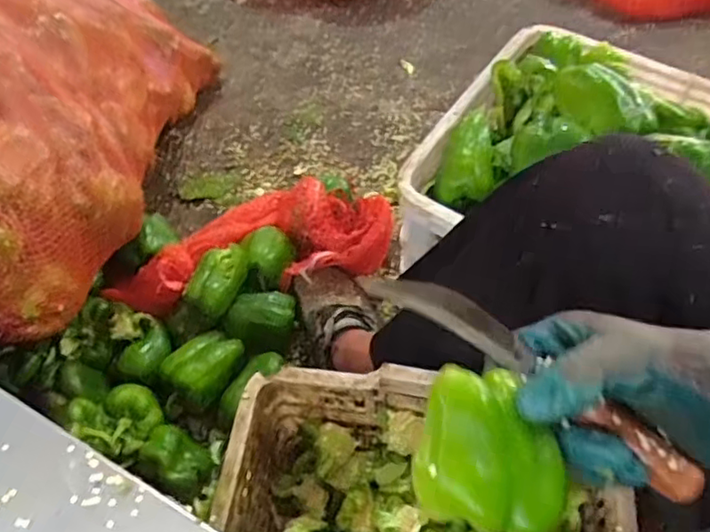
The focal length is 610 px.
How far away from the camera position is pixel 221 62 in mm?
1178

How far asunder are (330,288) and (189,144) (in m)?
0.43

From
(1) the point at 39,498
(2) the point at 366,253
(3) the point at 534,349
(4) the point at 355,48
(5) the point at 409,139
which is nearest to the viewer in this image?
(3) the point at 534,349

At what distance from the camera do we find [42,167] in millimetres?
671

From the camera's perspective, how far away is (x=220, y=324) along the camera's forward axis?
824 mm

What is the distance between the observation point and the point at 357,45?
1266 millimetres

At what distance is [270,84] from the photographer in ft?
3.86

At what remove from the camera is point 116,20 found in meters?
0.93

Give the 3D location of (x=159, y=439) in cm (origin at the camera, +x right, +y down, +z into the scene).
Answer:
(-24.2, 21.4, 75.6)

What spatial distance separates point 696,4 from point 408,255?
982 millimetres

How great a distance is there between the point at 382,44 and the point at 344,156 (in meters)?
0.33

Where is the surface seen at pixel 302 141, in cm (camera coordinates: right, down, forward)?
(-9.5, -22.2, 109.1)

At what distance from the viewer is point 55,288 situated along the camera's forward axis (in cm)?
66.8

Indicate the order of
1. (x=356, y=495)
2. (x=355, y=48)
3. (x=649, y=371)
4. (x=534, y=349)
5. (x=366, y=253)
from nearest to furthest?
1. (x=649, y=371)
2. (x=534, y=349)
3. (x=356, y=495)
4. (x=366, y=253)
5. (x=355, y=48)

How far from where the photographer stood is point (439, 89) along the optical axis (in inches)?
46.43

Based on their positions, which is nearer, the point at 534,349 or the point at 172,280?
the point at 534,349

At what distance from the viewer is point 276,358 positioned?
31.19 inches

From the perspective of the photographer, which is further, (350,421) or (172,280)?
(172,280)

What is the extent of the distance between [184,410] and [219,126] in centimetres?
54.7

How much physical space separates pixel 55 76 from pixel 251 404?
48.5 centimetres

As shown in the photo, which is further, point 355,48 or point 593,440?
point 355,48

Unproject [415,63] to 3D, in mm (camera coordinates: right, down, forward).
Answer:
(119, -397, 1197)

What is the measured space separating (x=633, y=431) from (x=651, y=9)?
1.21 meters
